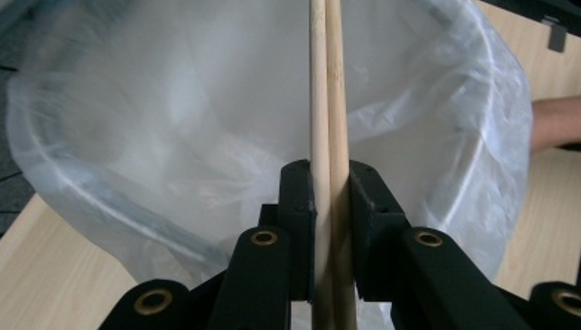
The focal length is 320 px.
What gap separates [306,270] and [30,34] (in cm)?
16.9

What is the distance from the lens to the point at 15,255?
0.357m

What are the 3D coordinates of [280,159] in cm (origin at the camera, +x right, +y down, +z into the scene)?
(-1.1, -0.7, 35.6)

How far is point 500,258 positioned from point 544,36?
1.553 feet

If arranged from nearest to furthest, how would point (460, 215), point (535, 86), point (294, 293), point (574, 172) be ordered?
point (294, 293) → point (460, 215) → point (574, 172) → point (535, 86)

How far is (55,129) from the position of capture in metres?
0.144

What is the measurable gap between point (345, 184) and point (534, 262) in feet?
1.266

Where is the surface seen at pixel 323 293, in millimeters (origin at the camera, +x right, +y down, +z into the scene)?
(9, 34, 84)

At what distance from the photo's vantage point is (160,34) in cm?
20.5

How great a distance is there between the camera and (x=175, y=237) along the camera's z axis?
0.128 metres

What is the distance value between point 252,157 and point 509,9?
4.508ft

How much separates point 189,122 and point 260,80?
0.238ft

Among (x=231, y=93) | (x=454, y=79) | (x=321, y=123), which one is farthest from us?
(x=231, y=93)

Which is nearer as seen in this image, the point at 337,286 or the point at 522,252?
the point at 337,286

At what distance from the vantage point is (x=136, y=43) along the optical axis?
0.192 metres

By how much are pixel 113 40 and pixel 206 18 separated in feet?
0.242

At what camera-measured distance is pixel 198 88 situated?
26.9cm

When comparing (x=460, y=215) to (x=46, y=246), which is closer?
(x=460, y=215)

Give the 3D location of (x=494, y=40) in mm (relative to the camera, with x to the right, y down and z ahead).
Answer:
(103, -63, 158)

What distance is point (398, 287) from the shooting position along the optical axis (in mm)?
74

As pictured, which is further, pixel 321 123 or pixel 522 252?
pixel 522 252

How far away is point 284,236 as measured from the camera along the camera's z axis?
7.1 centimetres

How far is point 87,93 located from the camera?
0.558ft
